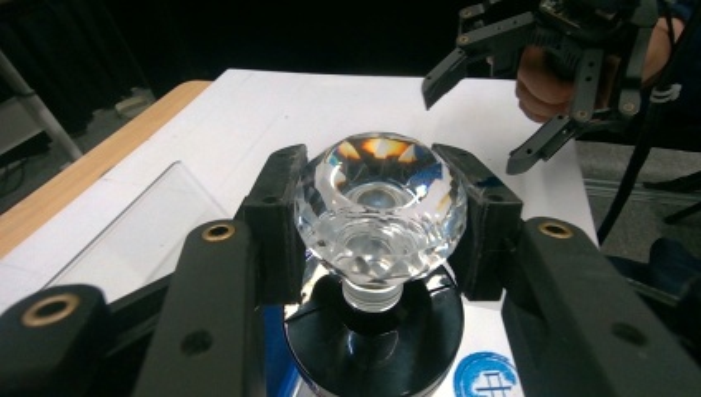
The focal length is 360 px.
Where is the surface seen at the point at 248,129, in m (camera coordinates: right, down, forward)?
(-0.128, -0.086, 0.448)

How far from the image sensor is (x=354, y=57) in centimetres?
91.3

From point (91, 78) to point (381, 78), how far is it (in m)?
2.038

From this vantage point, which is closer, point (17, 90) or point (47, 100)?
point (17, 90)

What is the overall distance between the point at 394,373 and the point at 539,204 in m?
0.267

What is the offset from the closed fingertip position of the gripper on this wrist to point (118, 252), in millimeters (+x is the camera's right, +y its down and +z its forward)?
(-147, 37, 110)

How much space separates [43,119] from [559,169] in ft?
5.862

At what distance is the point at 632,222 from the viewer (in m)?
1.132

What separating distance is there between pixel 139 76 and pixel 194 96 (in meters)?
1.920

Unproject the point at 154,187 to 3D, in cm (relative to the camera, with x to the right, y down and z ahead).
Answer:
(-12.9, -0.7, 23.4)

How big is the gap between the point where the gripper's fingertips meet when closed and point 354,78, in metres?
0.445

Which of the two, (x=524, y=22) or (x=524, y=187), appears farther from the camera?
(x=524, y=187)

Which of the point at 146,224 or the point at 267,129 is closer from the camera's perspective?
the point at 146,224

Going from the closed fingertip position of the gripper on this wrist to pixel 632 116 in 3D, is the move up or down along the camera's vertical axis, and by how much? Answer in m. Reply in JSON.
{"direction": "up", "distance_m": 0.040}

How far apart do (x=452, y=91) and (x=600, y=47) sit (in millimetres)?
261

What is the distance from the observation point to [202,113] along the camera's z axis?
488 millimetres

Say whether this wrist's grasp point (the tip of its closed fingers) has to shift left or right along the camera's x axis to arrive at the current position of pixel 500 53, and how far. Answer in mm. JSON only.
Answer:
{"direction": "right", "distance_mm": 97}

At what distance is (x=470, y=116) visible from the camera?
419 mm

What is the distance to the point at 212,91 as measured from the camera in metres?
0.530

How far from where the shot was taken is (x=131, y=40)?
1169 mm

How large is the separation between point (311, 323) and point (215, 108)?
459 mm

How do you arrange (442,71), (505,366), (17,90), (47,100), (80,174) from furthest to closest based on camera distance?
(47,100), (17,90), (80,174), (442,71), (505,366)

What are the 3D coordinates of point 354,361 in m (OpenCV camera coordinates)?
(0.001, 0.044, 0.096)

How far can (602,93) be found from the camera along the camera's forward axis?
0.721 feet

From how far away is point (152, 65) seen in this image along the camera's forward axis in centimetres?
125.0

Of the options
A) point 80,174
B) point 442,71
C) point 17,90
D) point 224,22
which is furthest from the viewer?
point 17,90

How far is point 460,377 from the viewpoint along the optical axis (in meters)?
0.215
